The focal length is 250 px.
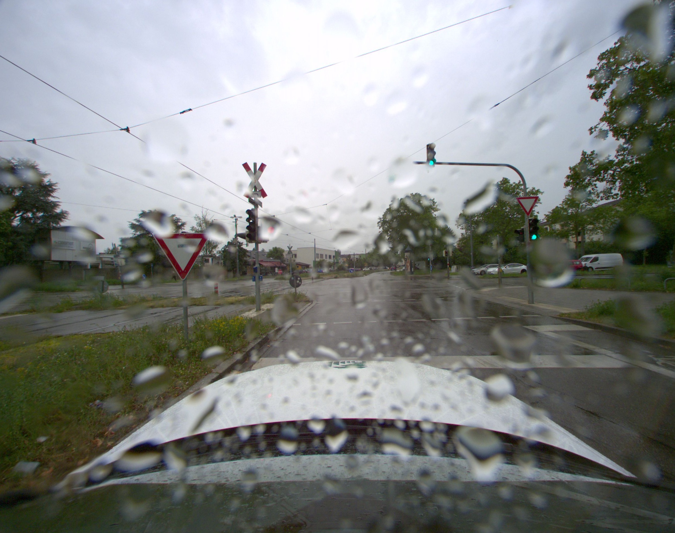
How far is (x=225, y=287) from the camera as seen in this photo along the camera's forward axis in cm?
1400

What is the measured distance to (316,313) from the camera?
8.30 meters

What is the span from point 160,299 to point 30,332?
7.87m

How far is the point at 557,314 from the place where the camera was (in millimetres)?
7239

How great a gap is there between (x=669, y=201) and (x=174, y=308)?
66484 mm

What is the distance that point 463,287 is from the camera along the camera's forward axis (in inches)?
633

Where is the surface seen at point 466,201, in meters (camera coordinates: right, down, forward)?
(5.02, -2.53, 10.21)

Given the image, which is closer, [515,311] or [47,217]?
[515,311]

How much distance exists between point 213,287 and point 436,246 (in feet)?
154

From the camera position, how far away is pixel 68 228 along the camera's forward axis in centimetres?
4220

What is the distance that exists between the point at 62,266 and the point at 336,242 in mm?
46809

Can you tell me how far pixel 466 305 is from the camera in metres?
9.37

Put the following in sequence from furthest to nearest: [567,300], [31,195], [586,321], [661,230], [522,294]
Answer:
[661,230] > [31,195] > [522,294] > [567,300] > [586,321]

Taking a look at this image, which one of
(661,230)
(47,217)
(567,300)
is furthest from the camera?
(661,230)

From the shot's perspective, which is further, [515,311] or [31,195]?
[31,195]

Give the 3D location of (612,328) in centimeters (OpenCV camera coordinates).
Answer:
(599, 138, 559)

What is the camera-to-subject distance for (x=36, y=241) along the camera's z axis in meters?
38.5

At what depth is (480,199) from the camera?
999cm

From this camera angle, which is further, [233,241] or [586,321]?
[233,241]

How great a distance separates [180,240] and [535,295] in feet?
42.6

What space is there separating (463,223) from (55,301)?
44355mm

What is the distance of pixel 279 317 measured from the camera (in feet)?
24.3

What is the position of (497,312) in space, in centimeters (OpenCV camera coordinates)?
(488, 147, 793)
